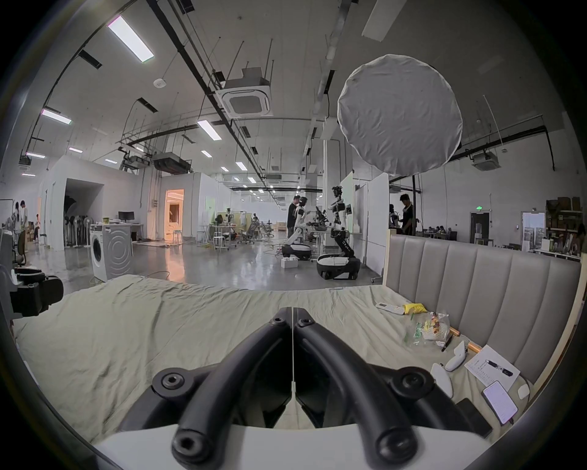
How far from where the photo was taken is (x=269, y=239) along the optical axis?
22.699 feet

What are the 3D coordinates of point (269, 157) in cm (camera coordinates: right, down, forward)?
(-117.1, -368.0, 767.2)

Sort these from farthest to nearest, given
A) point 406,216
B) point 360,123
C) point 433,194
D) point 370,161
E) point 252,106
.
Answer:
point 433,194
point 406,216
point 252,106
point 370,161
point 360,123

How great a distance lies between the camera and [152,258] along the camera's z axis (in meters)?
3.525

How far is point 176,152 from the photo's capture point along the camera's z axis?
5712 mm

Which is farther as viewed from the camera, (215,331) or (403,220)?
(403,220)

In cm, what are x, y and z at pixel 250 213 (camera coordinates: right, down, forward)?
(-184.9, -93.5, 722.4)

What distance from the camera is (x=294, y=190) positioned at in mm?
7302

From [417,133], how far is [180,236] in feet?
24.794

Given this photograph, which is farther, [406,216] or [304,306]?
[406,216]

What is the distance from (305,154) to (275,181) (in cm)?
183.0

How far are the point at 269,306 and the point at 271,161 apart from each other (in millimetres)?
7914

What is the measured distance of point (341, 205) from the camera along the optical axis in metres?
2.652

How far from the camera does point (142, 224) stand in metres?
5.357

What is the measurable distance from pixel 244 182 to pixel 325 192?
382.9 cm

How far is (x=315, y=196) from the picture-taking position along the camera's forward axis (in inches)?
286.43

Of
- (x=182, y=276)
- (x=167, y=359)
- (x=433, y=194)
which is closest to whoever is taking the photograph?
(x=167, y=359)

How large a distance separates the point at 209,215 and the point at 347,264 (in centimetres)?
654.6

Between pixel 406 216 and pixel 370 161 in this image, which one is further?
pixel 406 216

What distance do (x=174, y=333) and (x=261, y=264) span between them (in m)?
3.371

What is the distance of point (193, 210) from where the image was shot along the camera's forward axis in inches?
252.15

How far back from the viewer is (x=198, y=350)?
42.1 cm

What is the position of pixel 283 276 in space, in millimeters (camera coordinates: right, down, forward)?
(-188, 726, 3011)
